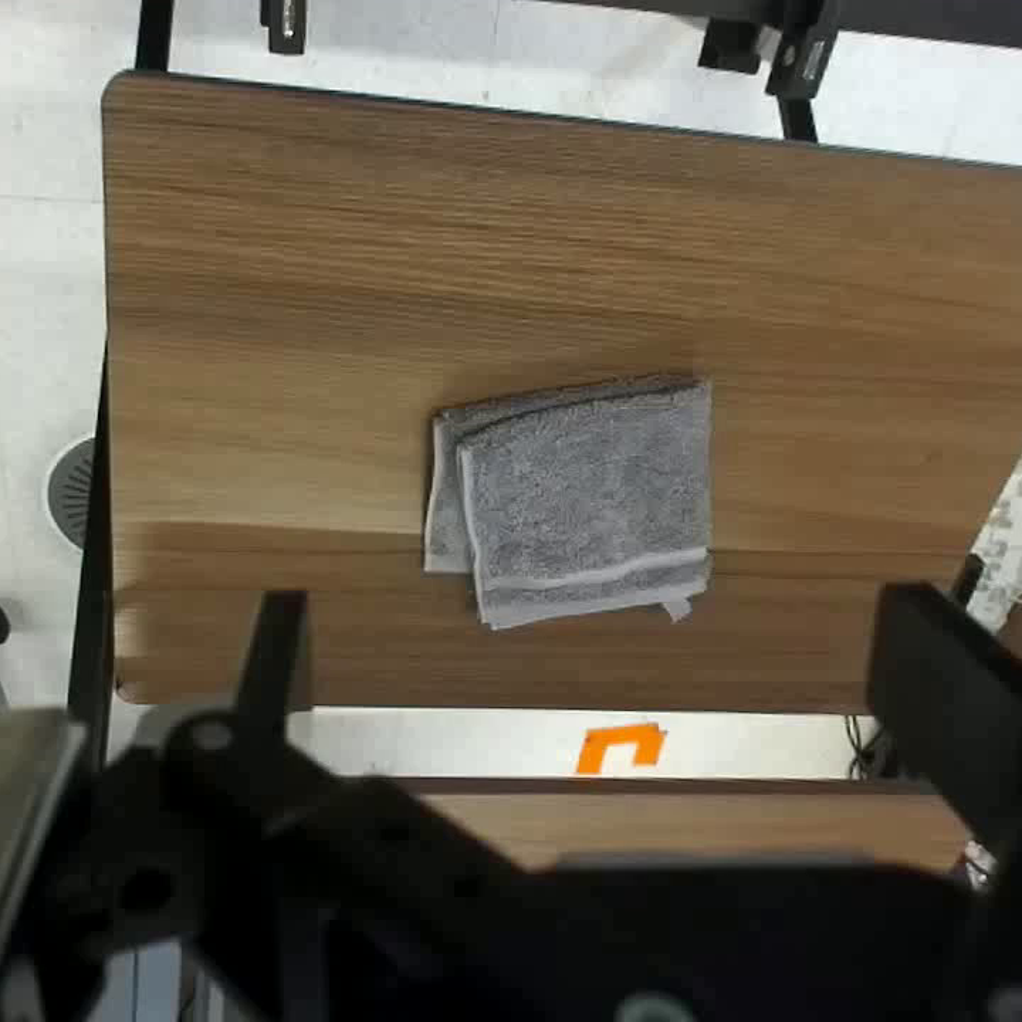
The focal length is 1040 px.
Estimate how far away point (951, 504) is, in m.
0.765
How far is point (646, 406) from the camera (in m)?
0.679
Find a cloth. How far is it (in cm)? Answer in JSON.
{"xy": [589, 490], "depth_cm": 71.3}
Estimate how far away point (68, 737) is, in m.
0.111
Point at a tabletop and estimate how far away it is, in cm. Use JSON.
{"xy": [391, 242], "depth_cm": 60.9}
